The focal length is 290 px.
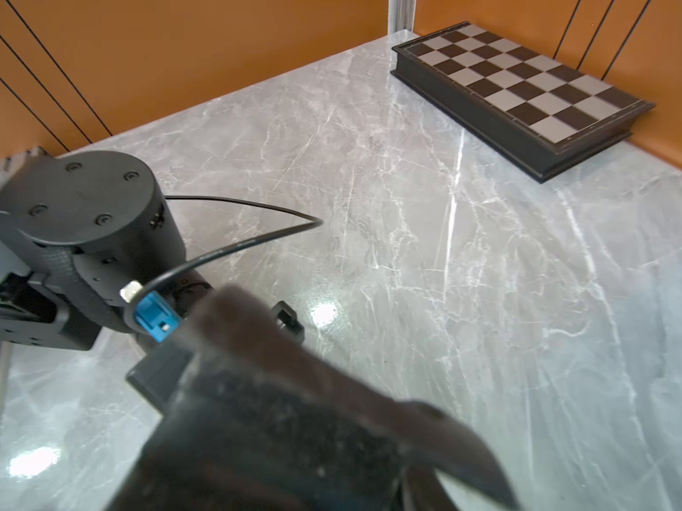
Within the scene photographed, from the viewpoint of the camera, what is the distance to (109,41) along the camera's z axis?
0.43m

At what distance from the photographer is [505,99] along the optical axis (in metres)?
0.36

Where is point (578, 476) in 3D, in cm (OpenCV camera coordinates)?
(15.6, 13.6, 19.4)

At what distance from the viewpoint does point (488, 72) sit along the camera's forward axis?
1.318 ft

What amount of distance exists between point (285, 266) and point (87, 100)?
459 mm

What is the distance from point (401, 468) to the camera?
65 mm

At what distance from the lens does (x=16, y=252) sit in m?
0.14

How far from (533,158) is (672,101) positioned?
175 millimetres

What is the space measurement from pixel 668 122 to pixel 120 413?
0.65 m

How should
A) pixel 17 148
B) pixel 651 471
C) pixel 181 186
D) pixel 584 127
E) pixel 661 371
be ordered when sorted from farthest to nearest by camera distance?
pixel 17 148, pixel 181 186, pixel 584 127, pixel 661 371, pixel 651 471

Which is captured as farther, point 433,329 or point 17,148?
point 17,148

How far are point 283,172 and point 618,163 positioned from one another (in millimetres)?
407

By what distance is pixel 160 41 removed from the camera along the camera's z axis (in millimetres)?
456

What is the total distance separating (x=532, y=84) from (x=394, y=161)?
207 millimetres

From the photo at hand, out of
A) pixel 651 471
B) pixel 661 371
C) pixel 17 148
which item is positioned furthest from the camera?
pixel 17 148

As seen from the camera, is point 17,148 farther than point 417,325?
Yes

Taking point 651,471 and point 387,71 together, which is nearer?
point 651,471

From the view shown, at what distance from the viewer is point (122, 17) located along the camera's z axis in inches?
16.42

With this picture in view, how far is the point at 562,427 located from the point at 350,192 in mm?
277

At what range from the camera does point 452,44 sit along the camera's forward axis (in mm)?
458

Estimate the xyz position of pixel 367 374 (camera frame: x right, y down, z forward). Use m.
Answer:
(0.022, 0.091, 0.238)

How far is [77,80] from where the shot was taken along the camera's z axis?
1.440 feet

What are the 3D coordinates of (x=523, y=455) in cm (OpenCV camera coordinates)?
(12.5, 12.8, 20.1)
